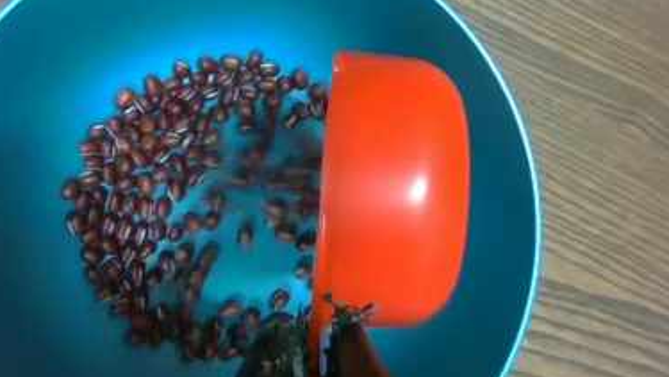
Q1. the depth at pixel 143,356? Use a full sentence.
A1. Relative to the camera, pixel 143,356 sits at a depth of 19.6 centimetres.

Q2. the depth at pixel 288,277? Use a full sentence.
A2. Relative to the camera, pixel 288,277 sits at a depth of 21.6 centimetres.

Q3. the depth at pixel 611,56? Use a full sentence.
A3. Relative to the camera, pixel 611,56 sits at a depth of 29.1 centimetres.

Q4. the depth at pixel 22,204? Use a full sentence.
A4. Relative to the camera, pixel 22,204 sits at a depth of 17.7 centimetres.

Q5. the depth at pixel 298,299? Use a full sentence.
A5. Relative to the camera, pixel 298,299 sits at a depth of 21.7 centimetres.

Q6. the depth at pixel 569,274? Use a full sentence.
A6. Relative to the camera, pixel 569,274 sits at a depth of 28.5 centimetres.

